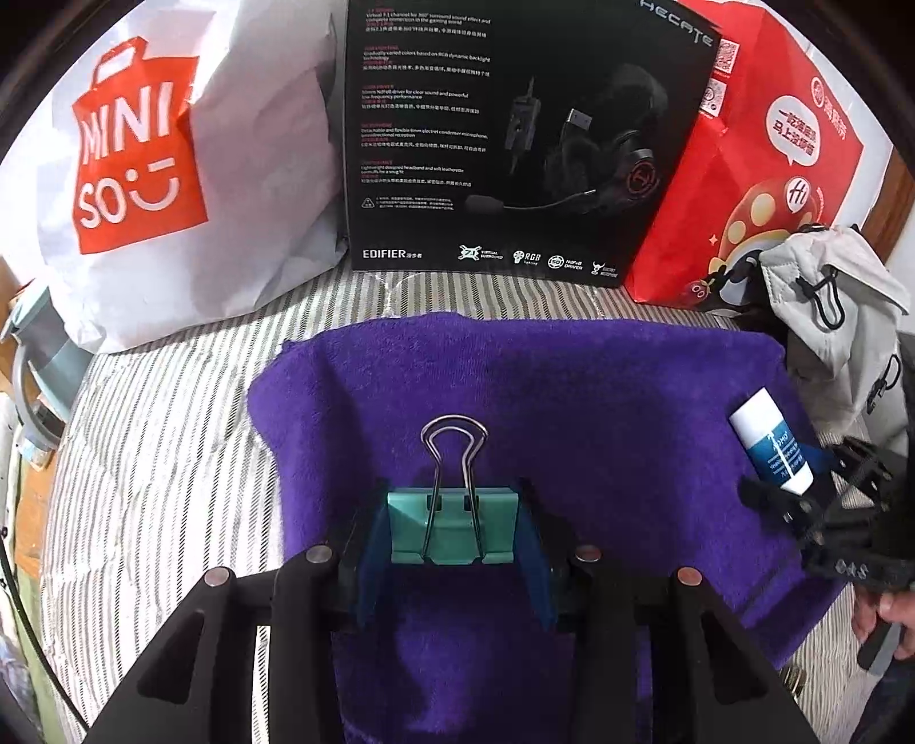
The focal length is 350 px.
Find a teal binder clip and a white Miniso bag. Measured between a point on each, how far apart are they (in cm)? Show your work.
Teal binder clip: pixel (446, 525), depth ≈ 10.1 cm
White Miniso bag: pixel (189, 174), depth ≈ 9.1 cm
Gap across the image ≈ 16.7 cm
Depth gap = 10.1 − 9.1 = 1.0 cm
Total distance = √(gap across the image² + depth gap²) = √(16.7² + 1.0²) = 16.7 cm
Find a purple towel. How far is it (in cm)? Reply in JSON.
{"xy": [611, 414], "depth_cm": 17.9}
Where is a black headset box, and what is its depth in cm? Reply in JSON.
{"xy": [513, 135], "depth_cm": 15.3}
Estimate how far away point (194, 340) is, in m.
0.187
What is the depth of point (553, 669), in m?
0.109
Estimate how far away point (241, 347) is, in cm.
18.8
